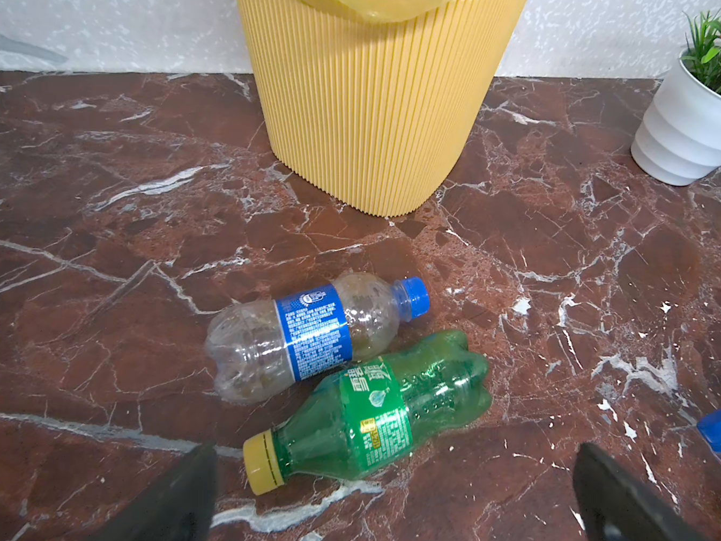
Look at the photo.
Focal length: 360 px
quick one: in the image, would the flower pot located at (694, 129) go down or up to get to the green bottle located at (415, 393)?
down

The flower pot located at (694, 129) is the target. Which way does the green bottle located at (415, 393) have to move in the image to reach it, right or left?
right

Would getting the green bottle located at (415, 393) to the flower pot located at (694, 129) involve moving it closer to the camera or farther from the camera?
farther

In the camera view, which way is the yellow ribbed bin located at (372, 95) from the flower pot located at (694, 129): left or right?
left

